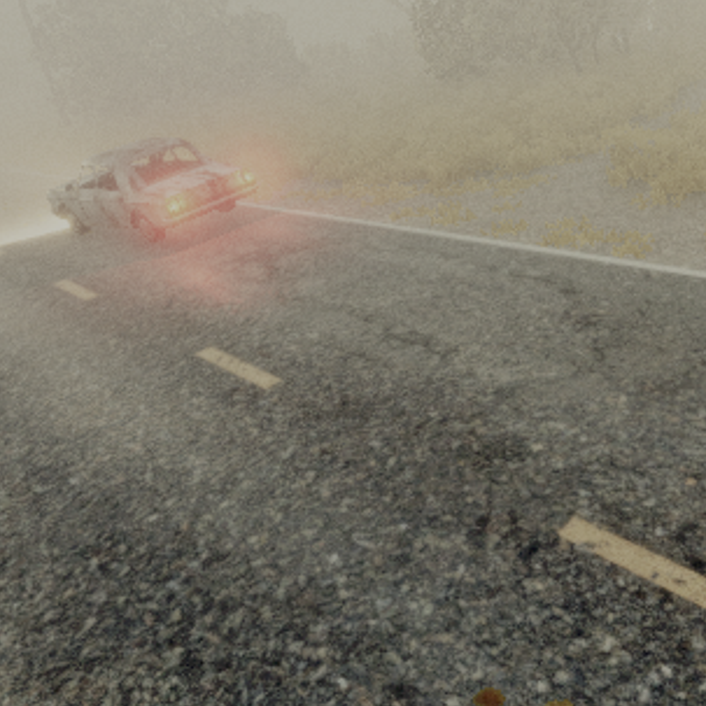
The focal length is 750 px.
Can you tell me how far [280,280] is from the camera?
974 cm

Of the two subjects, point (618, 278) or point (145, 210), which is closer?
point (618, 278)

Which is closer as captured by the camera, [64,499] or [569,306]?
[64,499]

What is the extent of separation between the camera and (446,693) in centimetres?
360

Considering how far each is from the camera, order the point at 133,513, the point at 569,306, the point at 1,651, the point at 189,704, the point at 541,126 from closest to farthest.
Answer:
the point at 189,704 < the point at 1,651 < the point at 133,513 < the point at 569,306 < the point at 541,126

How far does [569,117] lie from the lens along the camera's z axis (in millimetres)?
14127

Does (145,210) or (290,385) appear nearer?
(290,385)

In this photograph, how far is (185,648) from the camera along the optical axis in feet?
14.8

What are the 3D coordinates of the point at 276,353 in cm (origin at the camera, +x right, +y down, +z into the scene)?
(-69, -1, 771)

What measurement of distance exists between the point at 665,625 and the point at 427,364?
11.4 feet

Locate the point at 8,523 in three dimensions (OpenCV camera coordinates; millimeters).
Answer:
(-2523, 1277, 6377)

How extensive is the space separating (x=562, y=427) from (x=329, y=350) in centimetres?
288

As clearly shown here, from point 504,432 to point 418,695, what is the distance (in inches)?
83.7

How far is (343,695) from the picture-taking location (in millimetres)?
3809

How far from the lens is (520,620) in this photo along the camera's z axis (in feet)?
12.5

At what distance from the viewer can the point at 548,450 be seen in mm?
4954

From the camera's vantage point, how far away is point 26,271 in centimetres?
1345

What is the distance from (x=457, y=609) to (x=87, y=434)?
14.4 feet

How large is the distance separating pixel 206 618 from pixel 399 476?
1.46 meters

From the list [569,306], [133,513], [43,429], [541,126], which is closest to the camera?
[133,513]

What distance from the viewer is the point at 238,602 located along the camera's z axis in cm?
467

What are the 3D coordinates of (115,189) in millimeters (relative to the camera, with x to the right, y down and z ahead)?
(-3867, -2808, 13659)
